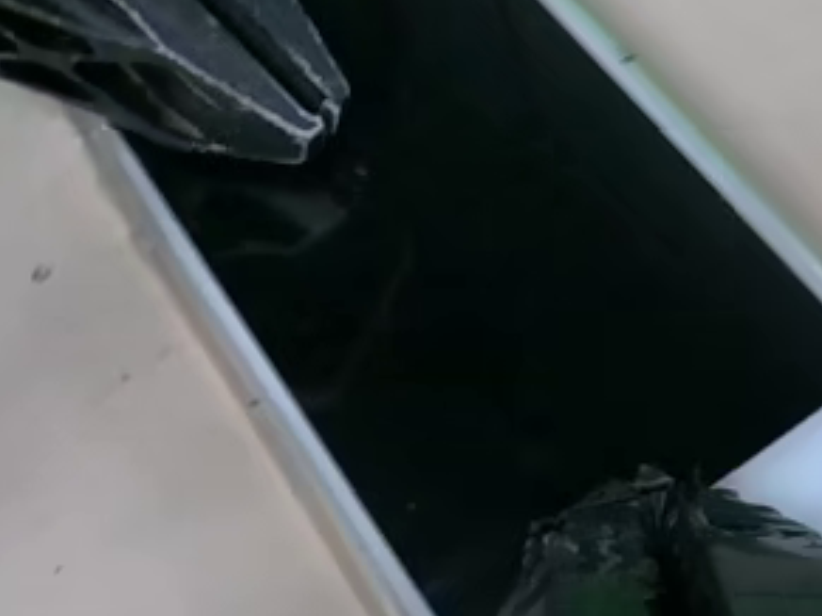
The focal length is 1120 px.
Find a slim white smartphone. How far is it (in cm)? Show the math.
Pixel: (518, 292)
Edges: (258, 420), (707, 141)
Span in the image = √((707 - 258)² + (420 - 141)²) = 529 px
Real span ≈ 5.0 cm
Depth = focal length · real span / span in the image = 1120 · 5.0 / 529 = 10.6 cm
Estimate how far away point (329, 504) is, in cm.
10.1
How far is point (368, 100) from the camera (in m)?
0.113
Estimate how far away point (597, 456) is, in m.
0.097
